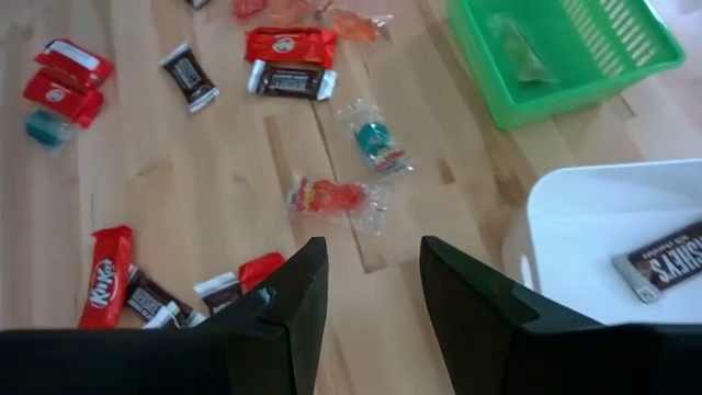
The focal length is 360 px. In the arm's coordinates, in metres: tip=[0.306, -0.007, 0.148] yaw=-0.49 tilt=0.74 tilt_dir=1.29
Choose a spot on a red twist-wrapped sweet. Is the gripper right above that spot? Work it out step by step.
Red twist-wrapped sweet: pixel (328, 199)
Going straight down, the gripper lands at: (405, 298)
Error right in the picture ≈ -0.054 m
Error up in the picture ≈ 0.072 m
Picture right, in the arm's axes = (cos(yaw), sin(yaw)) = (cos(-0.49), sin(-0.49)) = (0.882, -0.471)
Picture up, in the arm's axes = (-sin(yaw), cos(yaw)) = (0.471, 0.882)
Move = error right * picture right + error up * picture up = -0.054 * (0.882, -0.471) + 0.072 * (0.471, 0.882) = (-0.014, 0.089) m
Goal = tip + move = (0.306, -0.007) + (-0.014, 0.089) = (0.292, 0.082) m
Length of the move = sqrt((-0.014)^2 + 0.089^2) = 0.090 m
Lined up (within 0.02 m)? 0.090 >= 0.02, so no
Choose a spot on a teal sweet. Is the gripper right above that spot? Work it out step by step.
Teal sweet: pixel (374, 140)
Going straight down, the gripper lands at: (405, 298)
Error right in the picture ≈ -0.018 m
Error up in the picture ≈ 0.122 m
Picture right, in the arm's axes = (cos(yaw), sin(yaw)) = (cos(-0.49), sin(-0.49)) = (0.882, -0.471)
Picture up, in the arm's axes = (-sin(yaw), cos(yaw)) = (0.471, 0.882)
Move = error right * picture right + error up * picture up = -0.018 * (0.882, -0.471) + 0.122 * (0.471, 0.882) = (0.042, 0.116) m
Goal = tip + move = (0.306, -0.007) + (0.042, 0.116) = (0.348, 0.109) m
Length of the move = sqrt(0.042^2 + 0.116^2) = 0.123 m
Lined up (within 0.02 m)? 0.123 >= 0.02, so no
